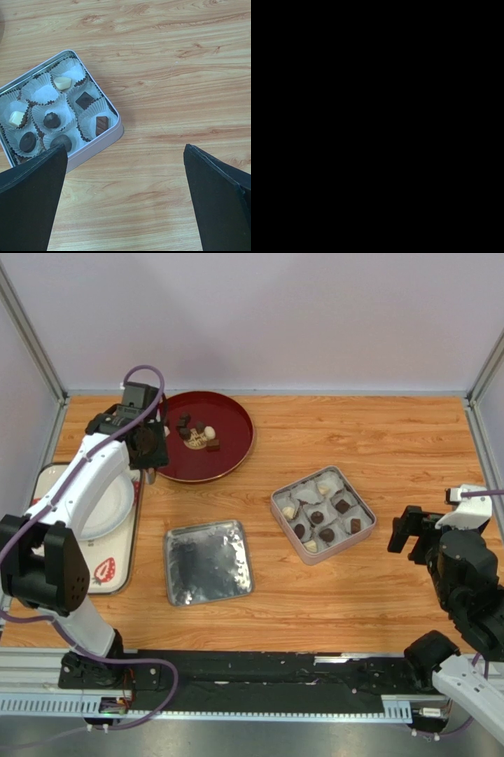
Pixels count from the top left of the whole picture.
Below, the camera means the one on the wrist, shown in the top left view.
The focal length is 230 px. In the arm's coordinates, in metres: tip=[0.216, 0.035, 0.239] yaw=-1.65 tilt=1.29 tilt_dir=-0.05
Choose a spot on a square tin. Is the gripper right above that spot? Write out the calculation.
Square tin: pixel (54, 112)
Spot straight below the gripper: (141, 191)
Error right in the picture ≈ -0.147 m
Error up in the picture ≈ 0.134 m
Picture right, in the arm's axes = (cos(yaw), sin(yaw)) = (cos(-1.65), sin(-1.65)) = (-0.079, -0.997)
Picture up, in the arm's axes = (-sin(yaw), cos(yaw)) = (0.997, -0.079)
Move = error right × picture right + error up × picture up = -0.147 × (-0.079, -0.997) + 0.134 × (0.997, -0.079) = (0.145, 0.136) m
Target = tip + move = (0.216, 0.035) + (0.145, 0.136) = (0.361, 0.171) m
Distance to move = √(0.145² + 0.136²) = 0.199 m
Lined up (within 0.02 m)? 0.199 ≥ 0.02, so no
